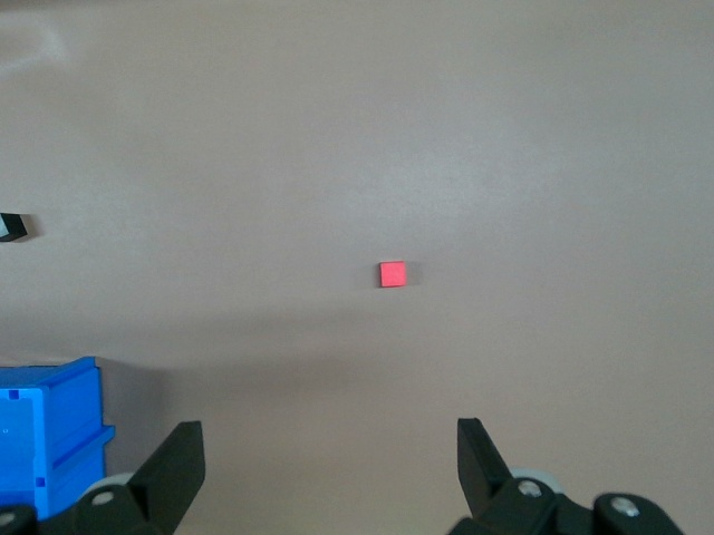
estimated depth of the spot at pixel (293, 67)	652 millimetres.
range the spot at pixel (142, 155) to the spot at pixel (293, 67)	272 millimetres.
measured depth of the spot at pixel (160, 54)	656 millimetres.
